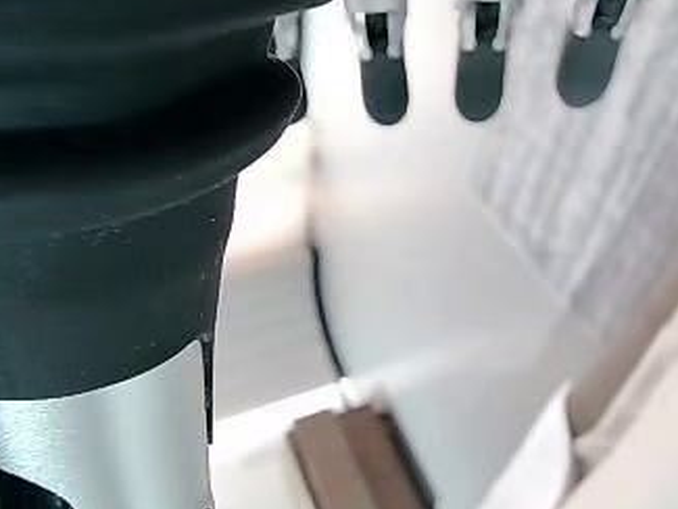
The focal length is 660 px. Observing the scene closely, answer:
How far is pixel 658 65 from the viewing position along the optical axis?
88.4 cm

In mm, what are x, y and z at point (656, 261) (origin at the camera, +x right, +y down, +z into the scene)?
(481, 11, 955)

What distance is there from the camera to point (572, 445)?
2.748 ft

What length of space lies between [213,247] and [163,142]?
0.014 metres

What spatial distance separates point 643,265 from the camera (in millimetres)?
982

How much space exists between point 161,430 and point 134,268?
0.067 ft

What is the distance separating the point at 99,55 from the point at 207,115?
11mm

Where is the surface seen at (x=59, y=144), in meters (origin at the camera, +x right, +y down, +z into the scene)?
(-0.021, -0.008, 0.052)

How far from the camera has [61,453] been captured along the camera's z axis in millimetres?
66

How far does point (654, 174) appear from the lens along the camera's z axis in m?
0.928

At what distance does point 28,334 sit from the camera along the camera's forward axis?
59 millimetres

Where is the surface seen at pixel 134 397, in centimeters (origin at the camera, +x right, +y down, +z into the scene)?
(-2.0, 1.4, 6.6)

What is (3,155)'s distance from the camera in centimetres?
5.0

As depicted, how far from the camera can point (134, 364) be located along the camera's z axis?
0.211ft

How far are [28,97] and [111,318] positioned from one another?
0.80 inches

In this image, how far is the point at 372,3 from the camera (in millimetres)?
146
